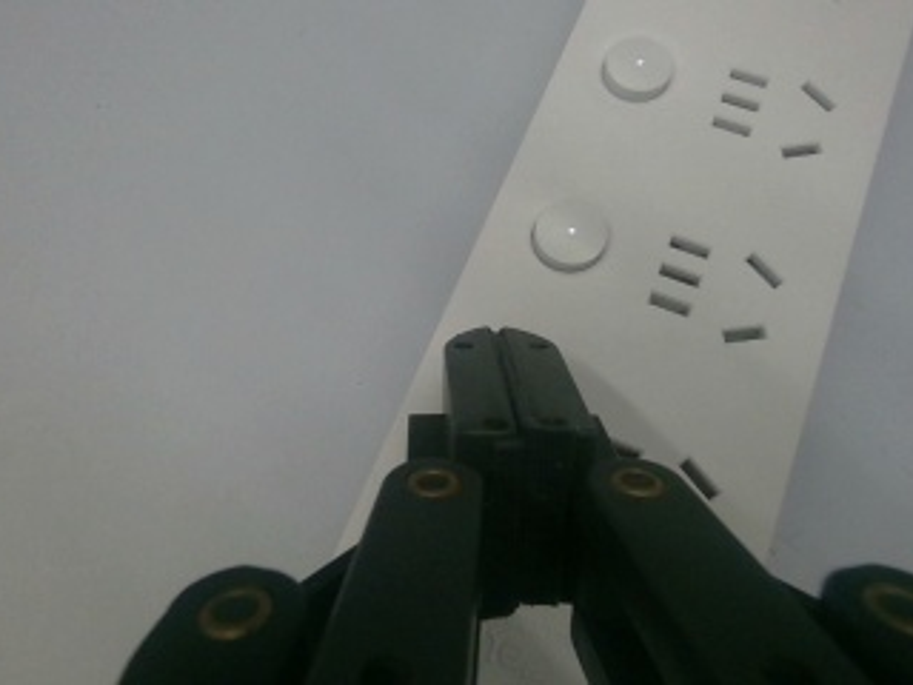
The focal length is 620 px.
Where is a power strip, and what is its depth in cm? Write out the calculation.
Location: (666, 244)
Edges: (484, 232), (828, 326)
Size in pixels = sqrt((828 - 484)^2 + (326 - 232)^2) = 357 px
Actual size: about 6.6 cm
Depth = focal length * actual size / size in pixels = 620 * 6.6 / 357 = 11.5 cm
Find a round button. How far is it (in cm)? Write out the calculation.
Location: (640, 67)
Edges: (603, 69), (671, 69)
Size in pixels = 671 - 603 = 68 px
Actual size: about 1.4 cm
Depth = focal length * actual size / size in pixels = 620 * 1.4 / 68 = 12.8 cm
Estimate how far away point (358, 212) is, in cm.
16.2
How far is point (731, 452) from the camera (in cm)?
10.7
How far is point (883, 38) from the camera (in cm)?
13.2
